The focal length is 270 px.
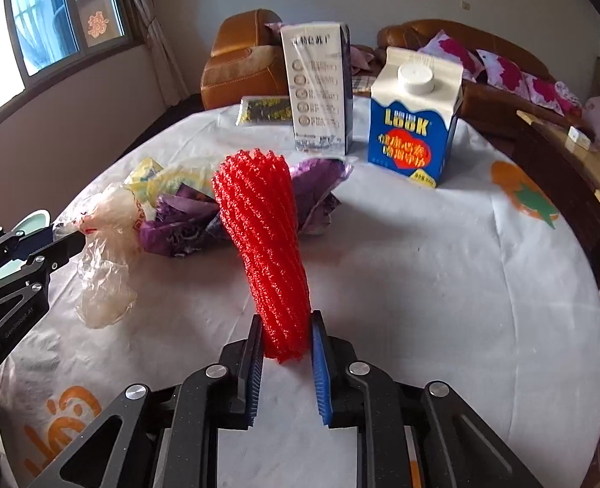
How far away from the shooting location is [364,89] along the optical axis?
41.30 inches

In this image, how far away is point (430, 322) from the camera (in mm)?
134

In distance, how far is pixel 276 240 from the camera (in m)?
0.121

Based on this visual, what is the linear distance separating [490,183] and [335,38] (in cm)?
19.1

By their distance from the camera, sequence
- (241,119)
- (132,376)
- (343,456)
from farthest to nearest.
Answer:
(241,119) → (132,376) → (343,456)

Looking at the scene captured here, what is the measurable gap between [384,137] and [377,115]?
0.069 feet

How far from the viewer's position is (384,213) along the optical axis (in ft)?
0.640

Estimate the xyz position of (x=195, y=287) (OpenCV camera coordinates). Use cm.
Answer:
(-6.9, 2.8, 16.3)

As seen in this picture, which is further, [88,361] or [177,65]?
[177,65]

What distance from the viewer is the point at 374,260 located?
167mm

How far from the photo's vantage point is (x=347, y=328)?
0.453ft

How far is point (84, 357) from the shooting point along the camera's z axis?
127mm

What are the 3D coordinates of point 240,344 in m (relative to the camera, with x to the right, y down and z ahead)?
(-0.022, 0.037, 0.092)

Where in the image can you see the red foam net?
(263, 239)

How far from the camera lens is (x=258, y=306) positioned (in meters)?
0.112

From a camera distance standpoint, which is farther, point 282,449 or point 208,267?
point 208,267

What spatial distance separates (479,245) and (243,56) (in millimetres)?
1214

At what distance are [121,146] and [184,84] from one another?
0.940 meters
